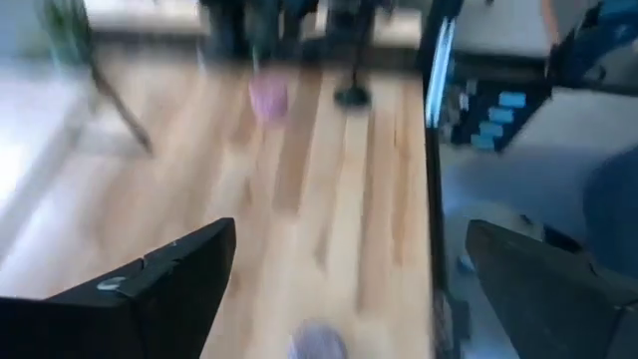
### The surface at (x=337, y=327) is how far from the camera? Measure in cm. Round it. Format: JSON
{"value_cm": 40}

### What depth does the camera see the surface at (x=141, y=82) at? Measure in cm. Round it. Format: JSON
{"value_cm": 61}

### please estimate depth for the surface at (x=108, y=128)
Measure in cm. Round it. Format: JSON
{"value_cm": 55}

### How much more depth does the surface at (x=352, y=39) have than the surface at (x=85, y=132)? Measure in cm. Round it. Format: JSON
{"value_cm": 9}

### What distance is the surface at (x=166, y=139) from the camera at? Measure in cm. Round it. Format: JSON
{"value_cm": 54}

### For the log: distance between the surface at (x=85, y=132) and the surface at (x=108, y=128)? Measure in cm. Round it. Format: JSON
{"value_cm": 4}

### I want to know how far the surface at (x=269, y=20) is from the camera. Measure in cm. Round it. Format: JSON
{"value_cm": 58}

